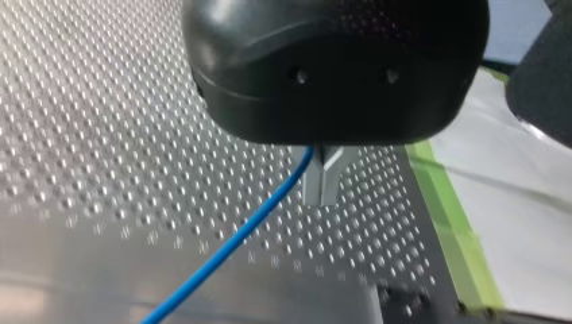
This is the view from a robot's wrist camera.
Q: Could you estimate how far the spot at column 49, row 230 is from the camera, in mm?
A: 300 millimeters.
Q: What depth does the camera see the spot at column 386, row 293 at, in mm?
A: 344 millimeters.
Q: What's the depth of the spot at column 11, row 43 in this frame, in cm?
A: 44.5 centimeters.
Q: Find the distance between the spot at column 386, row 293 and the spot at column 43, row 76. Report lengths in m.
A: 0.398 meters.
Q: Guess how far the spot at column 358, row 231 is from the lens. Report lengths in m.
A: 0.400 meters.
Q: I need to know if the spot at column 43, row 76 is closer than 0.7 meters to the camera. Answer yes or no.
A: Yes.
